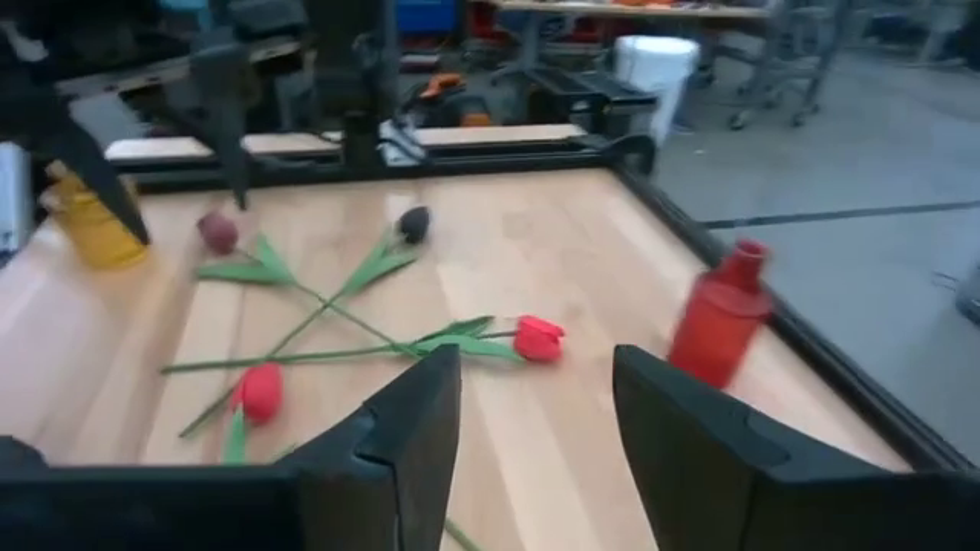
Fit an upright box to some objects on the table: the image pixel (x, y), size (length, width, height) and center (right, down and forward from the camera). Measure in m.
red tulip: [259, 394], [0.040, 0.028, 0.031], [-0.165, 0.089, 0.363] m
red tulip: [536, 339], [0.039, 0.027, 0.029], [0.041, 0.059, 0.427] m

